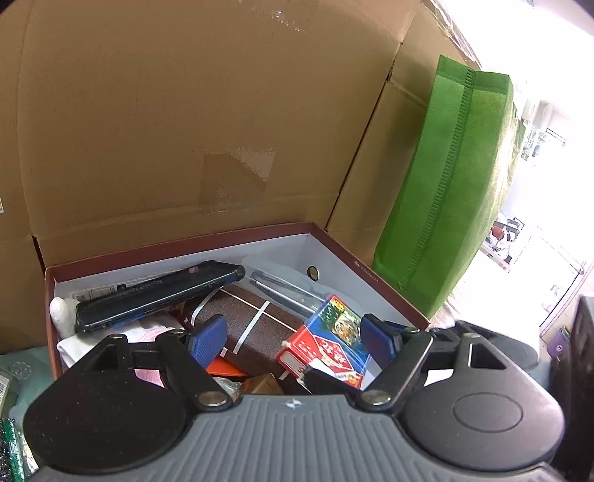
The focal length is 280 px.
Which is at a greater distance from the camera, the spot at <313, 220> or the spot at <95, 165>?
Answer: the spot at <313, 220>
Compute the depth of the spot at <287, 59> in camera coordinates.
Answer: 7.2 in
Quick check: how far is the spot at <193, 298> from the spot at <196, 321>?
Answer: 0.8 in
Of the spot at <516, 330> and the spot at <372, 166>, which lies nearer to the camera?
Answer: the spot at <372, 166>
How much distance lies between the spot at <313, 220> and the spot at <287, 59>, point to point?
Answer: 8.3 in
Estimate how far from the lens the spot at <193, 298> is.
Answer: 8.0 in
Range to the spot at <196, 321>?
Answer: 7.6 in
